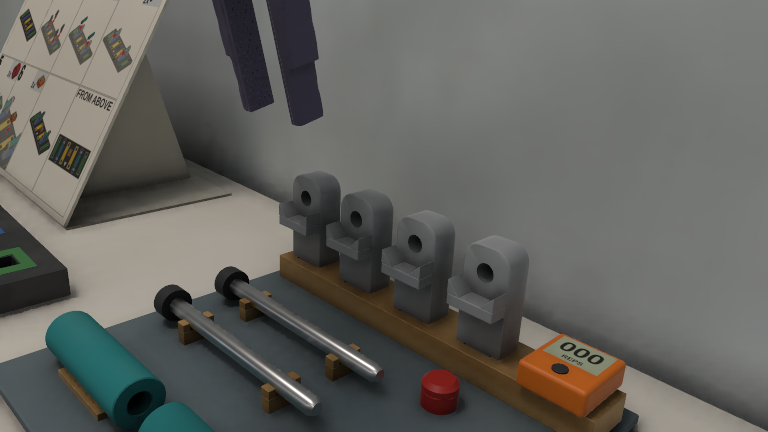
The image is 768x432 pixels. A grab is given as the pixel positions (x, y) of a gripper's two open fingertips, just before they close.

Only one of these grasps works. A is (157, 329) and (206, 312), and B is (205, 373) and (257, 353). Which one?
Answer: B

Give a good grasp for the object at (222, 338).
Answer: [[192, 380], [274, 351]]

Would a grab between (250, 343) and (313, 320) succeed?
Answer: Yes

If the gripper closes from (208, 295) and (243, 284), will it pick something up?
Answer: No

